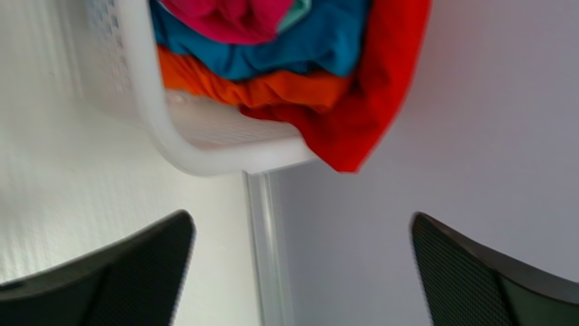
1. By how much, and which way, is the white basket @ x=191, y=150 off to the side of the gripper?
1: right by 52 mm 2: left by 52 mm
2
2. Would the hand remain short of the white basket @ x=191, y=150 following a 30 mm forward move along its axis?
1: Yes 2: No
1
